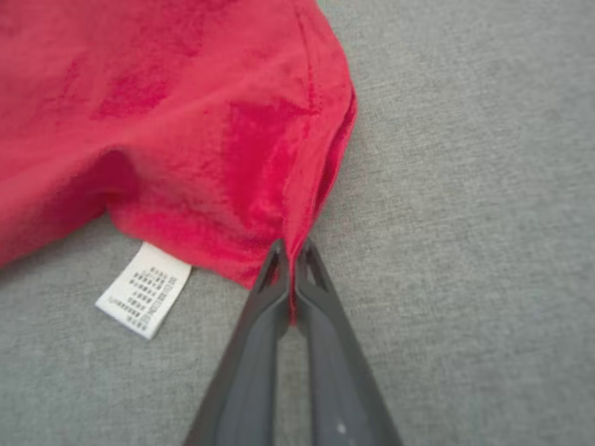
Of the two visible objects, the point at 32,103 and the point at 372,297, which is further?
the point at 32,103

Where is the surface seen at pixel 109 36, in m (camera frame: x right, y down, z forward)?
(-0.103, -0.103, 0.159)

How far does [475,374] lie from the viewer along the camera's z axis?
3.41 inches

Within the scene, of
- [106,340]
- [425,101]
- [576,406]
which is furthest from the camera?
[425,101]

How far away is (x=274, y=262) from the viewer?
0.091 m

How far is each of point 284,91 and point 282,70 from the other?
0.013 metres

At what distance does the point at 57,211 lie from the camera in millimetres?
115

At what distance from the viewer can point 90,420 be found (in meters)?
0.097

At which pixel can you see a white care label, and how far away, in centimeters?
[144,289], 11.0 centimeters

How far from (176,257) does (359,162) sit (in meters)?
0.078

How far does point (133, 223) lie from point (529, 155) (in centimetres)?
14.9

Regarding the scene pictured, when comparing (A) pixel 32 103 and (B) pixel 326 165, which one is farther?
(A) pixel 32 103

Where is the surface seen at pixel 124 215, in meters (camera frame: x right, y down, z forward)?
(-0.070, -0.003, 0.120)

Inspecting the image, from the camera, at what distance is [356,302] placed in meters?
0.098

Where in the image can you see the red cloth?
(132, 123)

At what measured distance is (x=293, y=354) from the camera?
0.310 feet

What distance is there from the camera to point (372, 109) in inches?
5.10

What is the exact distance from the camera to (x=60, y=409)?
100 millimetres

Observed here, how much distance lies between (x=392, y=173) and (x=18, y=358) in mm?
160
